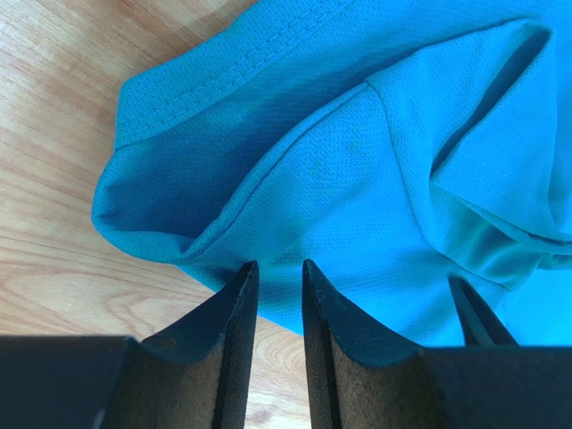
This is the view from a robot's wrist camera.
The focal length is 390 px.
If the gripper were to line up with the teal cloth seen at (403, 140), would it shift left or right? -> right
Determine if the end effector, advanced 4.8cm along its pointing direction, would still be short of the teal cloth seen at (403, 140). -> no
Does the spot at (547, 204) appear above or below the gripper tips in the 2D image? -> above
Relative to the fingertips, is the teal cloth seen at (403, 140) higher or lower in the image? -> higher
